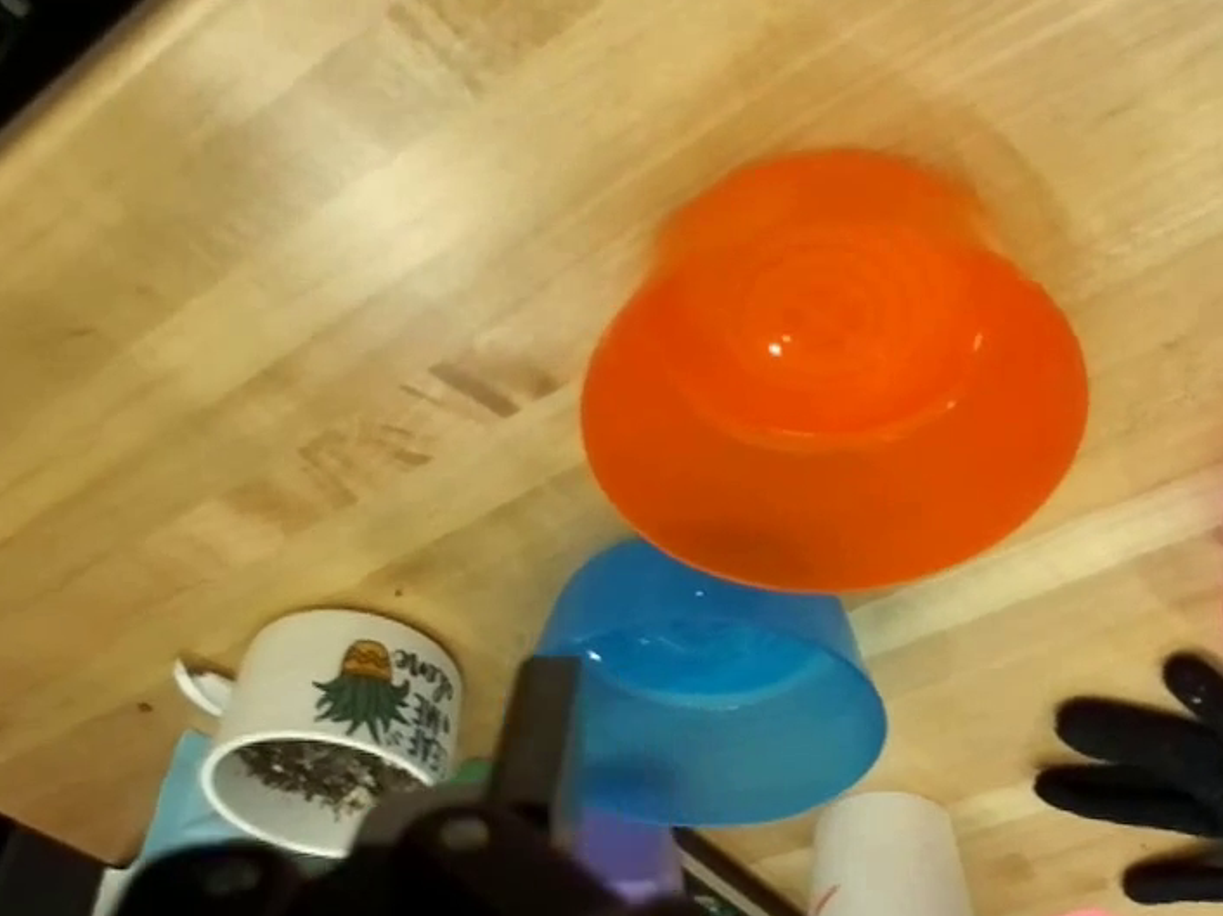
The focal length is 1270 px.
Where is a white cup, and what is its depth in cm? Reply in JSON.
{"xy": [891, 901], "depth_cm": 47.8}
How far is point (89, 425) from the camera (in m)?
0.372
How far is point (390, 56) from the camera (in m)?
0.284
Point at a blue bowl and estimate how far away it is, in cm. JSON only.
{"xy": [716, 693], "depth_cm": 46.2}
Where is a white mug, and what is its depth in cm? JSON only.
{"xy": [343, 719], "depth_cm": 40.5}
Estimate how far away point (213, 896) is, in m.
0.101
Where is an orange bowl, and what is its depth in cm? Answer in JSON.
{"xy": [835, 380], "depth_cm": 34.7}
